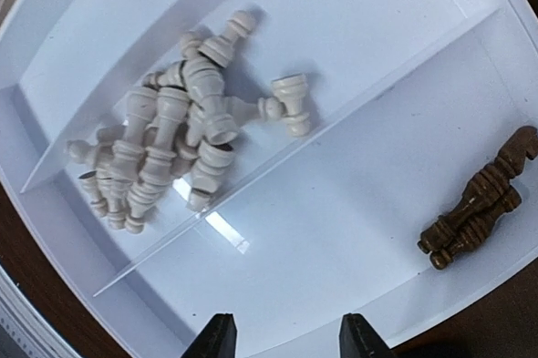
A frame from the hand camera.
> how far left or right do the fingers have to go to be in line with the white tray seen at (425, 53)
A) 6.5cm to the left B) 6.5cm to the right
B) 6.5cm to the right
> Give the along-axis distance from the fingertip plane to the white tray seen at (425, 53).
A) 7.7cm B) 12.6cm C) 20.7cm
A) 7.7cm
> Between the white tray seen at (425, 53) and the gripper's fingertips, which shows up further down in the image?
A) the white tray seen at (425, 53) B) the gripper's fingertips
B) the gripper's fingertips
